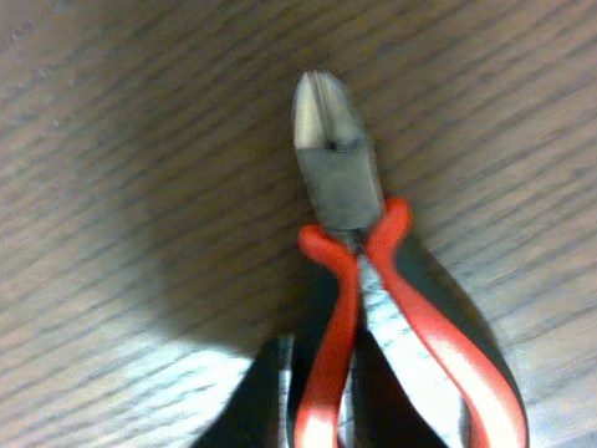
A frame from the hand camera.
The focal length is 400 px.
(1) Estimate the camera's range to the surface at (368, 350).
Solution: approximately 3.2 inches
(2) How far is the surface at (357, 91) from where the picture was taken?
Solution: approximately 3.1 inches
(3) Estimate the distance from the camera to the surface at (184, 382).
Solution: approximately 4.0 inches
(4) Has the surface at (228, 315) got more than 3 inches of space between it and the camera?
Solution: yes
